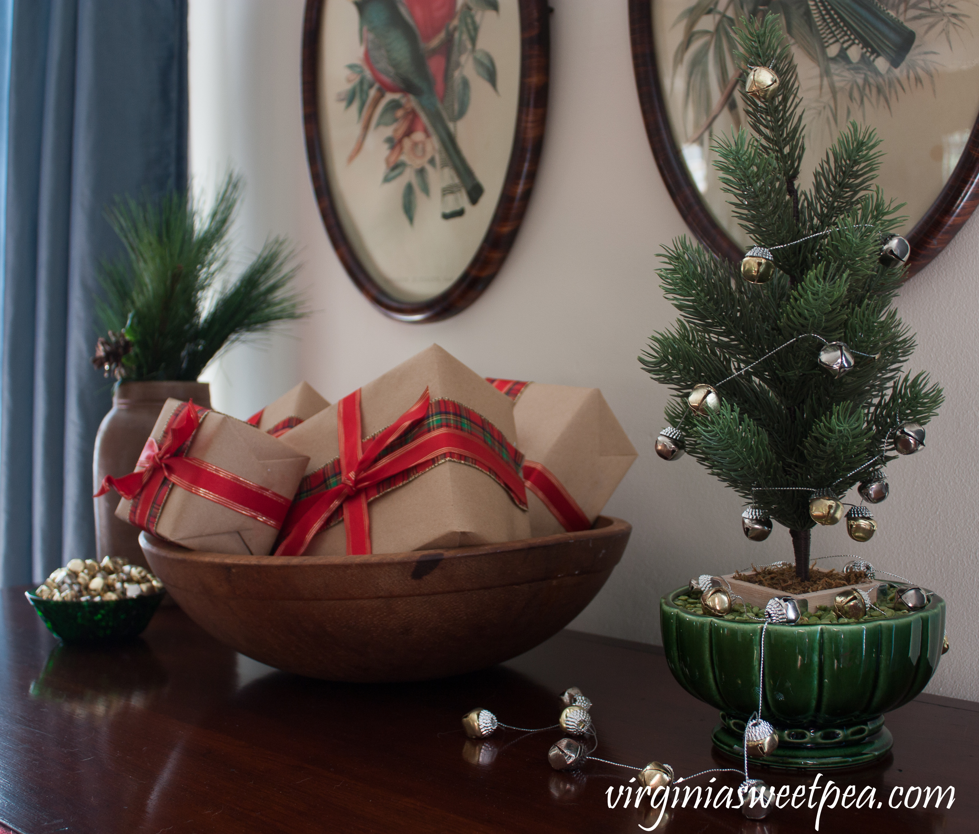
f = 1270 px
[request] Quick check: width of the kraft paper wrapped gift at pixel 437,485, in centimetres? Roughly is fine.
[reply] Best guess: 18 centimetres.
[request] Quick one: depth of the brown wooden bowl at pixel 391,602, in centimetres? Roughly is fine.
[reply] Roughly 93 centimetres.
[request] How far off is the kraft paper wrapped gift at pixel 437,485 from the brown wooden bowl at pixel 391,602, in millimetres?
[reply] Around 96 millimetres.
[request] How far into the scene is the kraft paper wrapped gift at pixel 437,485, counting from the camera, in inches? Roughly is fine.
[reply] 38 inches, roughly.
